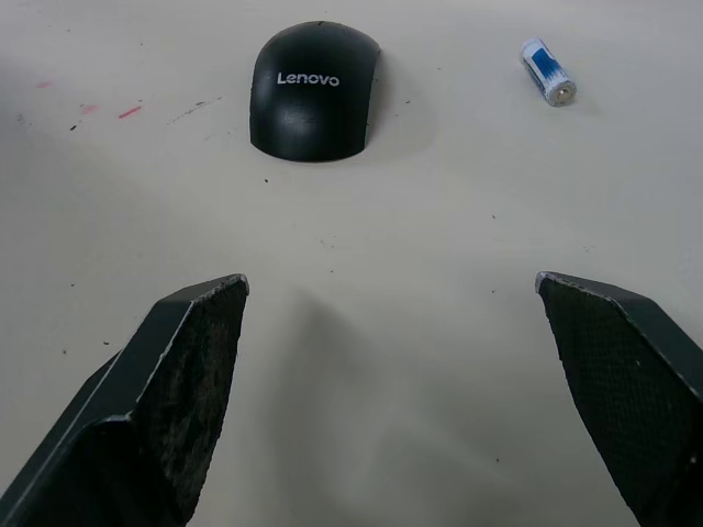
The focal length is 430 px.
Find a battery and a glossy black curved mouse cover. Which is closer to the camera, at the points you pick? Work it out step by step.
Battery: pixel (557, 88), depth ≈ 20.6 cm
Glossy black curved mouse cover: pixel (313, 71), depth ≈ 17.7 cm
Comparison: 17.7 < 20.6
Closer: glossy black curved mouse cover
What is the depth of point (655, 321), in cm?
6.8
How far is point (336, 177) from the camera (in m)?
0.18
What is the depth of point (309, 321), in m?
0.13
